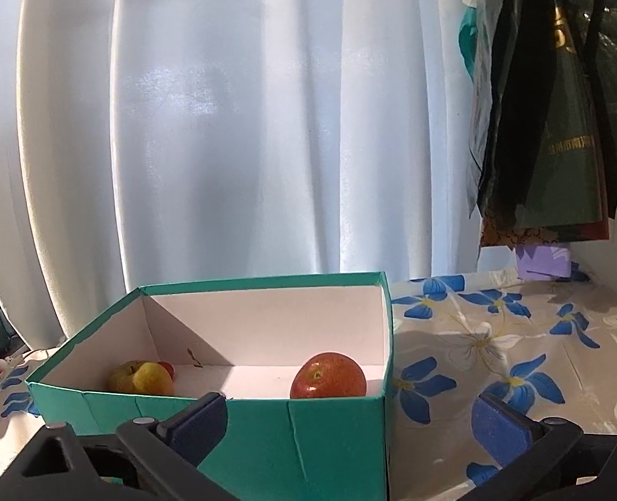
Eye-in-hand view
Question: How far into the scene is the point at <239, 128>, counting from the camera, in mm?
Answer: approx. 555 mm

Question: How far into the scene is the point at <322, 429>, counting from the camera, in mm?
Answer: approx. 208 mm

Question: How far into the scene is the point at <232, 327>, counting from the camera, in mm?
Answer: approx. 431 mm

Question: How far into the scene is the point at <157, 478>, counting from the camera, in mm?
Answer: approx. 62 mm

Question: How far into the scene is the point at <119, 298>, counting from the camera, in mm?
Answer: approx. 593 mm

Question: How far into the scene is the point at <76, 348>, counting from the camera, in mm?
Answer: approx. 322 mm

